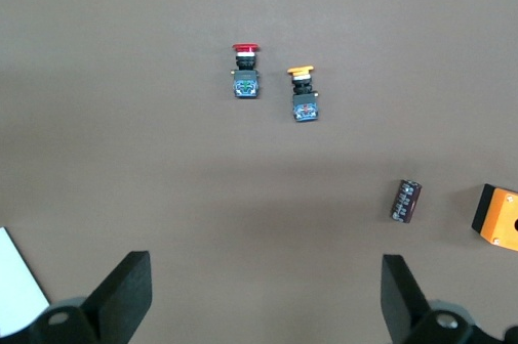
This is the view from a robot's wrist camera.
Current distance from fingertips to the red button seen at (244, 71)? Reply in plain English. -> Straight-line range from the fingertips to the red button seen at (244, 71): 44.2 centimeters.
